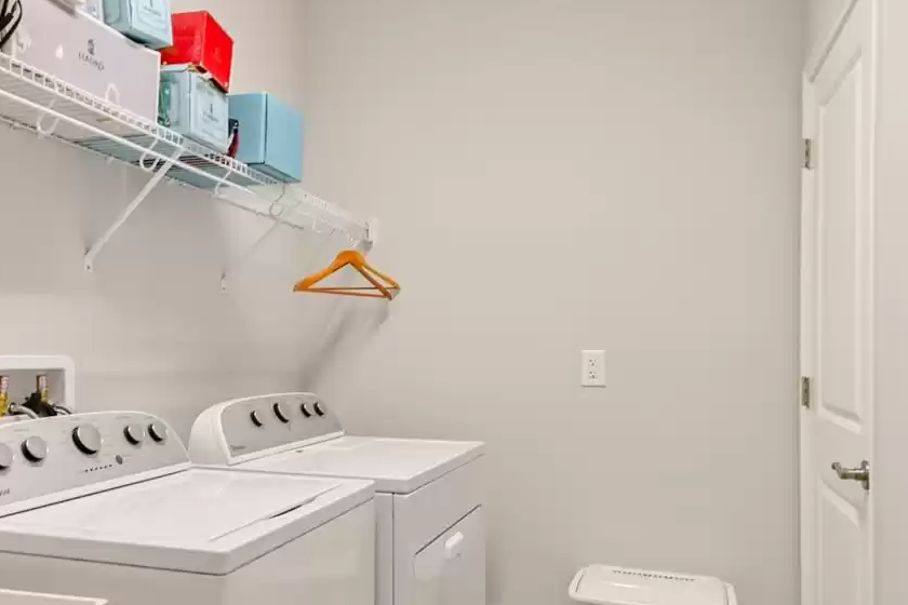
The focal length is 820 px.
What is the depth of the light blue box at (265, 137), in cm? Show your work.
Opposite edges: (265, 92), (266, 175)
Physical size ≈ 20.7 cm
Apparent size = √((266 − 265)² + (175 − 92)²) = 83 px
Distance = focal length × physical size / apparent size = 820 × 20.7 / 83 = 204.5 cm
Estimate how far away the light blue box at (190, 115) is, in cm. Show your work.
Opposite edges: (164, 66), (225, 153)
Physical size ≈ 23.0 cm
Apparent size = √((225 − 164)² + (153 − 66)²) = 106 px
Distance = focal length × physical size / apparent size = 820 × 23.0 / 106 = 177.9 cm
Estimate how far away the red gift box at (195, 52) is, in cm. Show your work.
Opposite edges: (172, 14), (228, 91)
Physical size ≈ 21.8 cm
Apparent size = √((228 − 172)² + (91 − 14)²) = 95 px
Distance = focal length × physical size / apparent size = 820 × 21.8 / 95 = 188.2 cm
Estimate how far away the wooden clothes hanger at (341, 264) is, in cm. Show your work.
Opposite edges: (297, 281), (399, 291)
Physical size ≈ 34.4 cm
Apparent size = √((399 − 297)² + (291 − 281)²) = 102 px
Distance = focal length × physical size / apparent size = 820 × 34.4 / 102 = 276.5 cm
